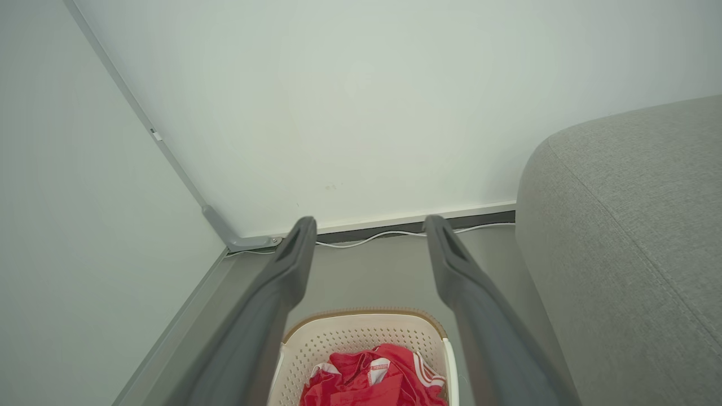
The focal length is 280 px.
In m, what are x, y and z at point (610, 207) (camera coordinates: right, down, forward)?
(0.257, 0.006, 0.279)

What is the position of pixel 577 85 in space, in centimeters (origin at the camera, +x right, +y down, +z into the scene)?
(41.4, -22.2, 52.1)

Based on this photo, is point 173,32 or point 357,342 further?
point 173,32

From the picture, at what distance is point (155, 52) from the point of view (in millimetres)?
602

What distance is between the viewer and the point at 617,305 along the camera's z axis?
238mm

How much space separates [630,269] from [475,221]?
1.570 feet

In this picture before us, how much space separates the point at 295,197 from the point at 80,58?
1.830 ft

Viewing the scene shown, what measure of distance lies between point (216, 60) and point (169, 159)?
0.307 meters

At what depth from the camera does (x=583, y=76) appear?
0.511 metres

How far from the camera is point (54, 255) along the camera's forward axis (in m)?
0.473

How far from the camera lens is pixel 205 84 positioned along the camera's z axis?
631 mm

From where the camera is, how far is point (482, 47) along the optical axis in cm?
51.2

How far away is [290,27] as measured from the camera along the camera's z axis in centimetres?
54.1

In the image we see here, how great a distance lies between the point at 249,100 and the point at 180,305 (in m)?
0.535

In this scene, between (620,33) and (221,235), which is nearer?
(620,33)

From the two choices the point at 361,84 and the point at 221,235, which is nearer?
the point at 361,84

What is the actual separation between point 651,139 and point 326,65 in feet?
1.743

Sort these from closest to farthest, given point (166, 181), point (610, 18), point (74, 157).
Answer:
point (610, 18)
point (74, 157)
point (166, 181)

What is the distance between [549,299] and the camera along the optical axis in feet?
1.256

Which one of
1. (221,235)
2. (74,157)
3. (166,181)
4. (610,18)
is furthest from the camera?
(221,235)

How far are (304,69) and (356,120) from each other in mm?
151

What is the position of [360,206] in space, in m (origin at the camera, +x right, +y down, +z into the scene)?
(-0.004, 0.014, 0.764)

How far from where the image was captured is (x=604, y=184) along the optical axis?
0.987 feet
